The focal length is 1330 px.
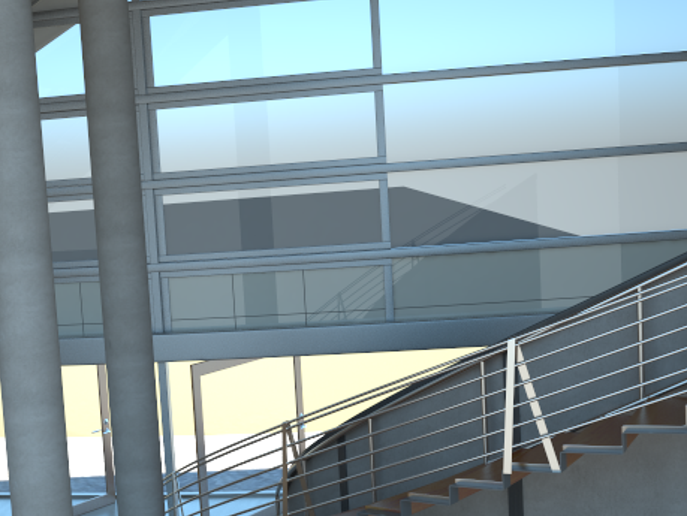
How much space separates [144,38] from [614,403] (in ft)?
23.3

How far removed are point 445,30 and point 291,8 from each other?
5.18 feet

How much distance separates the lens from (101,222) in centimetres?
1011

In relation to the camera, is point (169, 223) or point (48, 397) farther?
point (169, 223)

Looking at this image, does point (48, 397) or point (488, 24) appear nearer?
point (48, 397)

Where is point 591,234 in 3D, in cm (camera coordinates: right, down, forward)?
(251, -23, 1406)

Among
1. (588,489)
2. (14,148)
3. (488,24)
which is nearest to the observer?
(14,148)

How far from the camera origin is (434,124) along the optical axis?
45.7ft

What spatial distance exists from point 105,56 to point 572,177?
19.0 ft

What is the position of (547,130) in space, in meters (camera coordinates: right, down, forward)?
(2.03, -1.27, 13.96)

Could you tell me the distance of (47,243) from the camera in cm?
789

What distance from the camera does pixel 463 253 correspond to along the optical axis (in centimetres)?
1396

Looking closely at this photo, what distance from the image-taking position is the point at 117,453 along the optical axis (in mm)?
10228

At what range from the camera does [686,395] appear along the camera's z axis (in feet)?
29.0

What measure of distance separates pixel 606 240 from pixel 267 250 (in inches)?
136

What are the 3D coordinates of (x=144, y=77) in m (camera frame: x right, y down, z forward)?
(-2.09, -1.90, 13.98)

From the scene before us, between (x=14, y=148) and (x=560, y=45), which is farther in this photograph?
(x=560, y=45)

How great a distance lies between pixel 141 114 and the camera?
14.0 m

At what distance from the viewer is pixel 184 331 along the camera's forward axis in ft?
46.1

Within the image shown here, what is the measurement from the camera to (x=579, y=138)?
45.9ft

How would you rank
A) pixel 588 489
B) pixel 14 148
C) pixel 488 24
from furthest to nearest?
pixel 488 24 > pixel 588 489 > pixel 14 148

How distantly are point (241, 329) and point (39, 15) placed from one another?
3986mm

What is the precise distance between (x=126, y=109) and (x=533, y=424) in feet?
12.5
